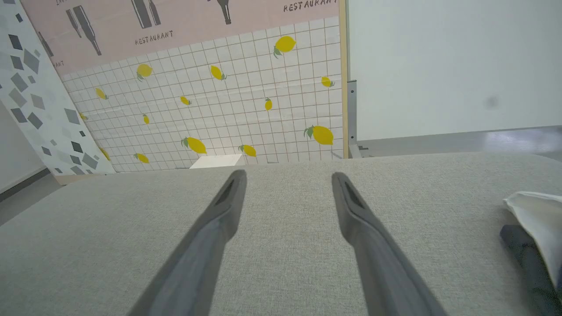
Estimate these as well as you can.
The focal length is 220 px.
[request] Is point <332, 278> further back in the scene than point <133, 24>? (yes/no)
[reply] No.
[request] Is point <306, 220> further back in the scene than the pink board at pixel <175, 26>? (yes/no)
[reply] No.
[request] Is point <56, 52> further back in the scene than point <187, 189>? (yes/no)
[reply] Yes.
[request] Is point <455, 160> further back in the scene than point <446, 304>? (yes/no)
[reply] Yes.
